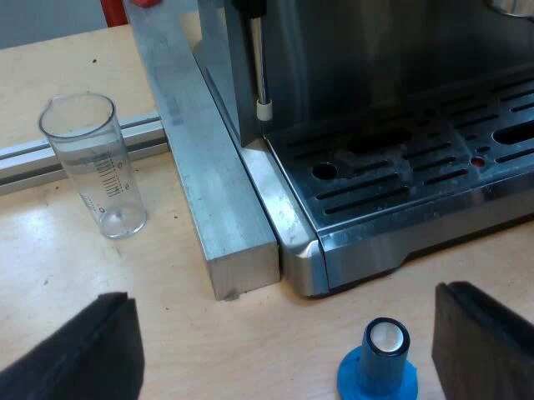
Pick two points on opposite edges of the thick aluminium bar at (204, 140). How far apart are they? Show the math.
Real size ≈ 5.0 cm
Edge pixels: (172, 151), (229, 133)
Size in pixels = √((229 - 172)² + (151 - 133)²) = 60 px
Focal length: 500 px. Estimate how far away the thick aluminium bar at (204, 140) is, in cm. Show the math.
Distance from the camera = focal length · real size / size in pixels = 500 · 5.0 / 60 = 41.7 cm
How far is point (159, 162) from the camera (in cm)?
48.8
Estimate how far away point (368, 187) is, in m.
0.373
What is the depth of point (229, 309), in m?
0.375
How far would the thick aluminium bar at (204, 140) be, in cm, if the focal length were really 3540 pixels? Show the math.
Distance from the camera = focal length · real size / size in pixels = 3540 · 5.0 / 60 = 295.0 cm
